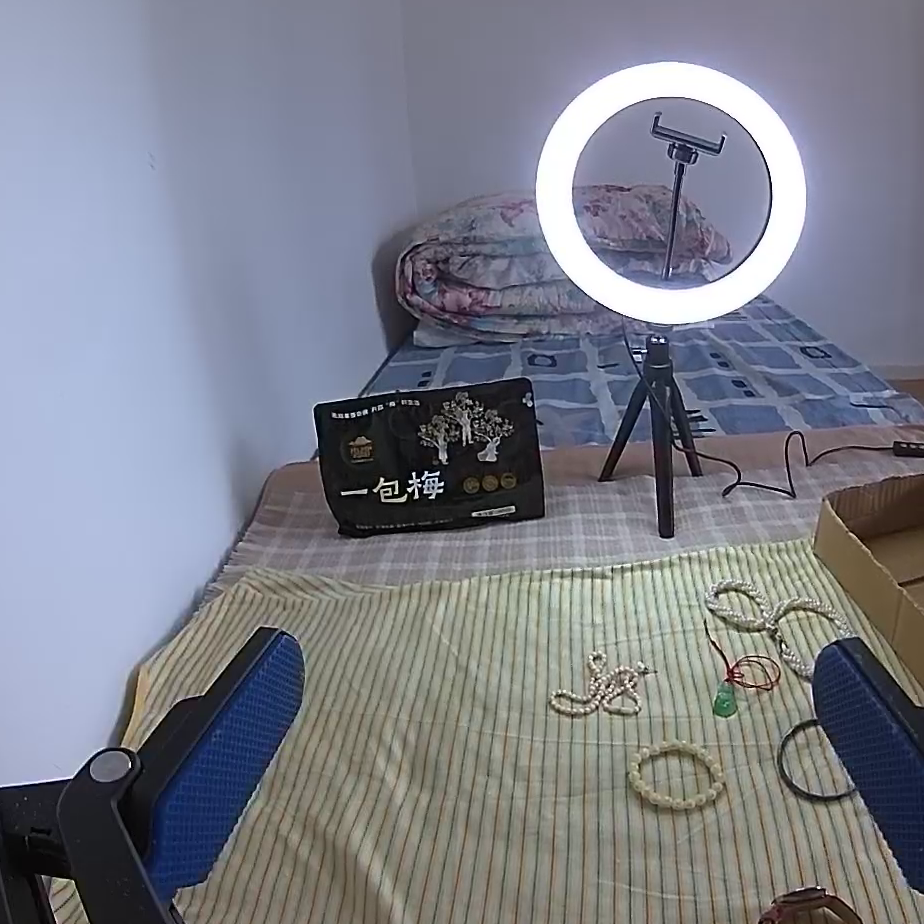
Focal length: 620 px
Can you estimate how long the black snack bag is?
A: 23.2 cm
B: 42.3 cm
A
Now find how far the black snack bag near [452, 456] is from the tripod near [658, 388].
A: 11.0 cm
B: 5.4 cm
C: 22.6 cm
C
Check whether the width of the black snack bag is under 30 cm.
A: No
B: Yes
B
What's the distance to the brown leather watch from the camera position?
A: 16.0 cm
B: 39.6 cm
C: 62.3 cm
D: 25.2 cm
D
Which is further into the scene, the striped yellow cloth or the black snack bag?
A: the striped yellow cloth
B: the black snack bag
B
